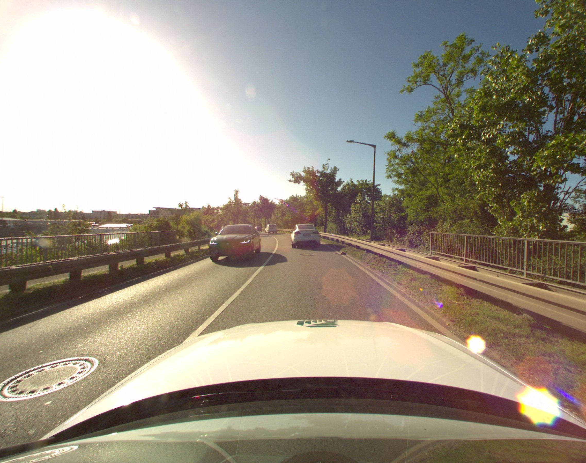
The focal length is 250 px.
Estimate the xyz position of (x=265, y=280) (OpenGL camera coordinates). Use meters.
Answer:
(-0.74, -1.36, -7.19)

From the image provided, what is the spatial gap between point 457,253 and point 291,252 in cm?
810

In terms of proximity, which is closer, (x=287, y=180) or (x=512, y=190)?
(x=512, y=190)

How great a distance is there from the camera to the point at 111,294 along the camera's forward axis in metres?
6.32

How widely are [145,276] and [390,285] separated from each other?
7.51 m

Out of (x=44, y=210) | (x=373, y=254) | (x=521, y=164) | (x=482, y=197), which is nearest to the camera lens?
(x=521, y=164)

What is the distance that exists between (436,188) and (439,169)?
3.96 feet

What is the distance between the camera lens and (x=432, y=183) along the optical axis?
12143 mm

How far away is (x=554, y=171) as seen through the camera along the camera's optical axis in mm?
5430

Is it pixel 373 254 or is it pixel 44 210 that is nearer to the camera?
pixel 373 254

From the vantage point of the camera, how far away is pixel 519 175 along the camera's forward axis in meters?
6.54

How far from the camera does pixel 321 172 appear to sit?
26.9 m

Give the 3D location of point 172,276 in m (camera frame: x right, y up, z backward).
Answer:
(-3.79, -1.40, -8.39)

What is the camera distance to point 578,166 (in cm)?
486

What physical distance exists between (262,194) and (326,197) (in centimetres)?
4912

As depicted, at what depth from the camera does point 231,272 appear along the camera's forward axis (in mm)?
8743

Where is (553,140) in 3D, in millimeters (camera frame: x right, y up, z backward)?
(5705, 1956, -4969)

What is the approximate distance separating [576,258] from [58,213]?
83.6 ft

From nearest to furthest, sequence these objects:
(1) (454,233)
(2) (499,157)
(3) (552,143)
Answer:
1. (3) (552,143)
2. (2) (499,157)
3. (1) (454,233)

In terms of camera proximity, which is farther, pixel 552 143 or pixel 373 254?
pixel 373 254

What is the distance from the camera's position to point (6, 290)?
20.3 feet

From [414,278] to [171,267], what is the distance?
8.76 m

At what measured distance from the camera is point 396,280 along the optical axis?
6045 mm
